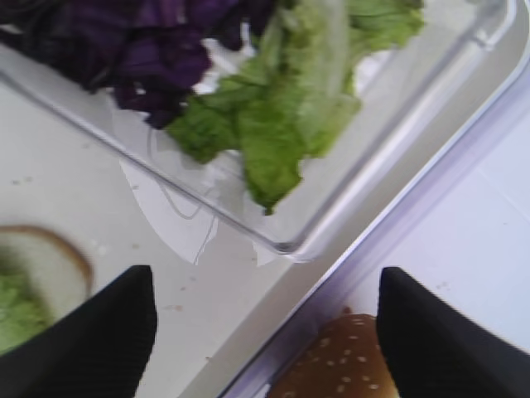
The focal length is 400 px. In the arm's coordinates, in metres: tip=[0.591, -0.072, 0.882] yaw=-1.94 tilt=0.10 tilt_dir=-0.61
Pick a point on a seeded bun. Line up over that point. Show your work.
Seeded bun: at (331, 364)
Spot straight below the gripper: (262, 214)
Error right in the picture ≈ 0.033 m
Error up in the picture ≈ -0.066 m
Picture right, in the arm's axes = (cos(yaw), sin(yaw)) = (cos(-1.94), sin(-1.94)) = (-0.361, -0.933)
Picture up, in the arm's axes = (-sin(yaw), cos(yaw)) = (0.933, -0.361)
Move = error right × picture right + error up × picture up = 0.033 × (-0.361, -0.933) + (-0.066) × (0.933, -0.361) = (-0.073, -0.007) m
Target = tip + move = (0.591, -0.072) + (-0.073, -0.007) = (0.518, -0.079) m
Distance to move = √((-0.073)² + (-0.007)²) = 0.073 m
Lined up to begin with (within 0.02 m)? 0.073 ≥ 0.02, so no
